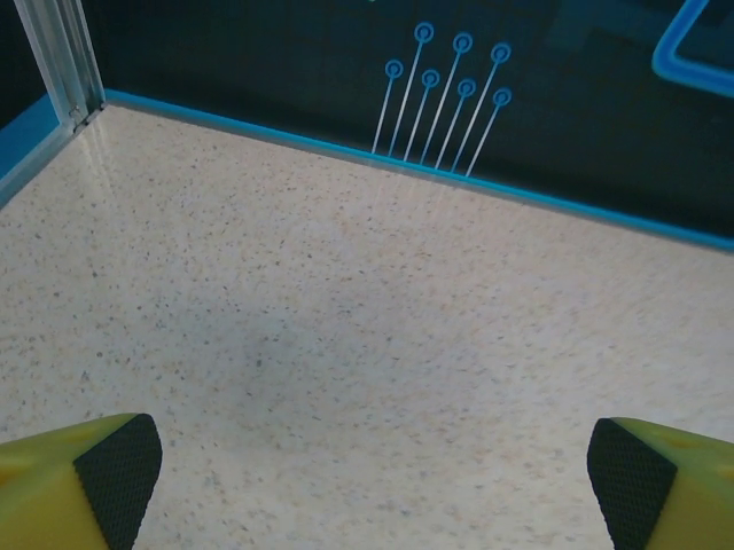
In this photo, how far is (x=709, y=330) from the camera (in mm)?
412

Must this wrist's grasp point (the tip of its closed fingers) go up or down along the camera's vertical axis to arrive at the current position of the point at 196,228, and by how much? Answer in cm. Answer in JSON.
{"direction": "up", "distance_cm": 7.2}

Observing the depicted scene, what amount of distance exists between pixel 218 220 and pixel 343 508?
24.5 cm

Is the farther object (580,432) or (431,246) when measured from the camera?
(431,246)

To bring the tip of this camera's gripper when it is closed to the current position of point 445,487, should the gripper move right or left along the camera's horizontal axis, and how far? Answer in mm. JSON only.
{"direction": "right", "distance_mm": 47}

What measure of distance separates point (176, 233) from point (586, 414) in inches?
13.59

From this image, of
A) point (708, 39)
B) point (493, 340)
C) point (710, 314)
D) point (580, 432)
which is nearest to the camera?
point (580, 432)

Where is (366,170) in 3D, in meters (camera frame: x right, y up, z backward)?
(-0.001, 0.108, -0.465)

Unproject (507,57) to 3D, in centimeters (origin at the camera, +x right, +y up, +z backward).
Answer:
(13.2, 20.3, -41.6)

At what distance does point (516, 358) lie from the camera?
13.61 inches

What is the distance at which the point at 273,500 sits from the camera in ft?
0.815

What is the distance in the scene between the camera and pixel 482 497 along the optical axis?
0.272m

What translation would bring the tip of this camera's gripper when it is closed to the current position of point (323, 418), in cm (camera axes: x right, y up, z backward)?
(-2.9, -5.8, -19.1)

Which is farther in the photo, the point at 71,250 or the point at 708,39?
the point at 708,39

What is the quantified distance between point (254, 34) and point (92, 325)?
1.004 feet

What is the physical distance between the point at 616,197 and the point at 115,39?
22.23 inches

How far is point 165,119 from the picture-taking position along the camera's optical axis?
0.453 metres

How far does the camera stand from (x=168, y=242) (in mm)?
351

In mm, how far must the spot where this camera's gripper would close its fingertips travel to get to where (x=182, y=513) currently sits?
197

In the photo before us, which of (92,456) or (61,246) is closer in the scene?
(92,456)

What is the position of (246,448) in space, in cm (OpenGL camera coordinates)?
(-7.2, -10.3, -26.3)

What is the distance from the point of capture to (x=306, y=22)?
414mm

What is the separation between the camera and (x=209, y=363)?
0.293 metres

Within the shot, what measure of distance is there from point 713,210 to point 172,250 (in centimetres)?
57.5

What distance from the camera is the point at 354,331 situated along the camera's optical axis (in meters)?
0.331

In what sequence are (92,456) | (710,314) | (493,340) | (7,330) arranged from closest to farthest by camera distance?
(92,456) → (7,330) → (493,340) → (710,314)

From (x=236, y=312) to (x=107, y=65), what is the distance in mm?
338
